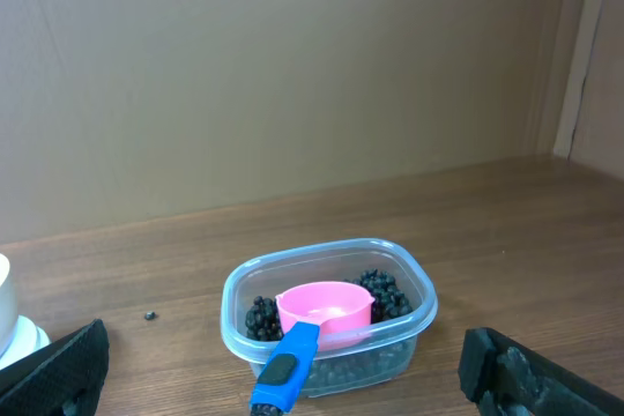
I want to know how far the pink scoop is from the camera. 12.4 inches
How much left-right adjustment before the fingers are lined up with the pink scoop? Right: 1.0 inches
